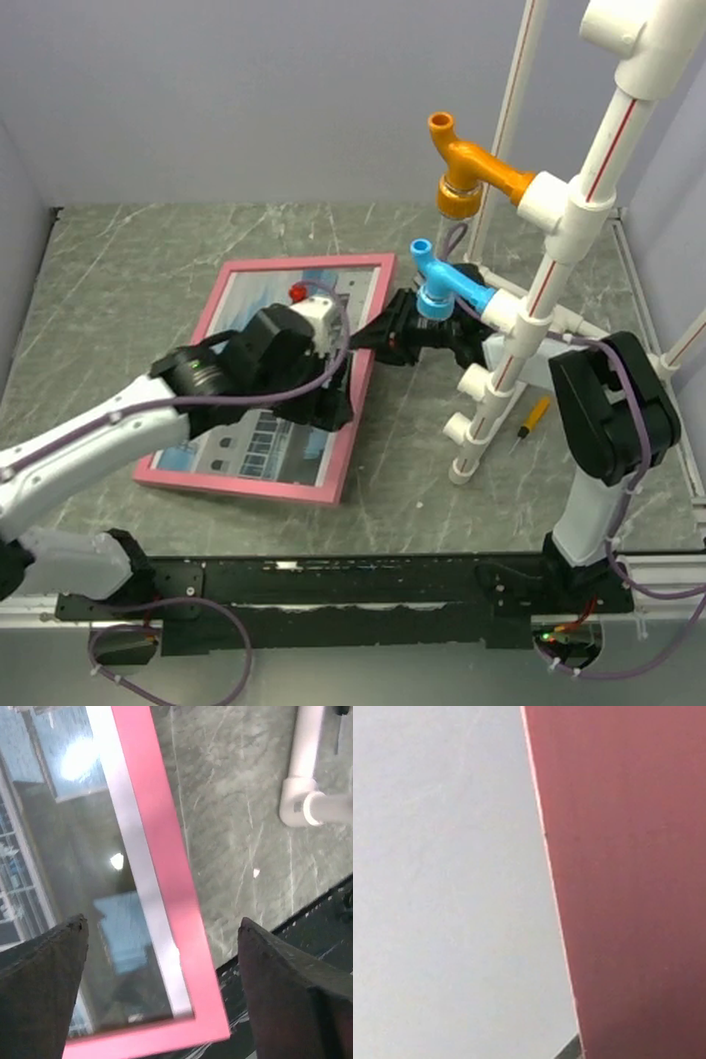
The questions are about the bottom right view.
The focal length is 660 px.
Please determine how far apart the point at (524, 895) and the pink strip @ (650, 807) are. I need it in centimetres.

71 centimeters

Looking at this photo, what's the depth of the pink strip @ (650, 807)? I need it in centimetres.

7 centimeters

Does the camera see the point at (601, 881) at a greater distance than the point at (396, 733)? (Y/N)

N

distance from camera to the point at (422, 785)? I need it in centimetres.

72 centimeters

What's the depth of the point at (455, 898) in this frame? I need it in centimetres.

77 centimeters

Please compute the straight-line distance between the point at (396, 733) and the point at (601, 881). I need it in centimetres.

65 centimeters

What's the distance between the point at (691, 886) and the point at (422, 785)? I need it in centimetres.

66 centimeters

